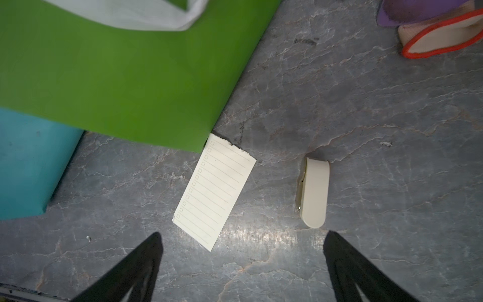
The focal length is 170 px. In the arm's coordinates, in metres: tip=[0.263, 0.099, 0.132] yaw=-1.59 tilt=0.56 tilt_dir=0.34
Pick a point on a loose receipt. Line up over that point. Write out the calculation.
Loose receipt: at (214, 190)
Spot straight below the gripper: (264, 195)
Offset right in the picture ≈ -0.068 m
Offset up in the picture ≈ 0.002 m
Picture right, in the arm's axes = (cos(yaw), sin(yaw)) = (cos(-1.59), sin(-1.59)) = (-0.019, -1.000)
Picture up, in the arm's axes = (-sin(yaw), cos(yaw)) = (1.000, -0.019)
Move = offset right × picture right + offset up × picture up = -0.068 × (-0.019, -1.000) + 0.002 × (1.000, -0.019) = (0.003, 0.068) m
Target = tip + move = (0.263, 0.099) + (0.003, 0.068) = (0.266, 0.167) m
Length of the move = √(0.003² + 0.068²) = 0.068 m
Lined up already (within 0.02 m)? 0.068 ≥ 0.02, so no
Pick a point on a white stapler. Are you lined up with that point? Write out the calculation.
White stapler: at (315, 193)
Spot straight below the gripper: (264, 195)
Offset right in the picture ≈ 0.054 m
Offset up in the picture ≈ 0.012 m
Picture right, in the arm's axes = (cos(yaw), sin(yaw)) = (cos(-1.59), sin(-1.59)) = (-0.019, -1.000)
Picture up, in the arm's axes = (-sin(yaw), cos(yaw)) = (1.000, -0.019)
Move = offset right × picture right + offset up × picture up = 0.054 × (-0.019, -1.000) + 0.012 × (1.000, -0.019) = (0.011, -0.054) m
Target = tip + move = (0.263, 0.099) + (0.011, -0.054) = (0.274, 0.045) m
Length of the move = √(0.011² + (-0.054)²) = 0.055 m
Lined up (within 0.02 m)? 0.055 ≥ 0.02, so no
